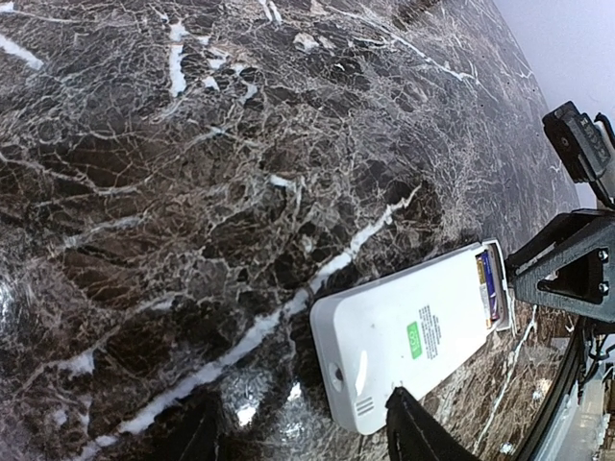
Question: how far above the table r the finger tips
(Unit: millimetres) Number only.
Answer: 19

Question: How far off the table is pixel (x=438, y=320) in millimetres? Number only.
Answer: 18

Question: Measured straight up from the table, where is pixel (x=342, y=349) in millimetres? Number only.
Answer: 18

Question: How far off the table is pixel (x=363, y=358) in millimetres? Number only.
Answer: 18

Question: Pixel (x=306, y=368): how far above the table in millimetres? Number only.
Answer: 0

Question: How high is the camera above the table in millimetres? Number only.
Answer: 105

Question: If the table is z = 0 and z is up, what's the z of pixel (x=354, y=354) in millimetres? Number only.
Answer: 18

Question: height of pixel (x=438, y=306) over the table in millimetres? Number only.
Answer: 18

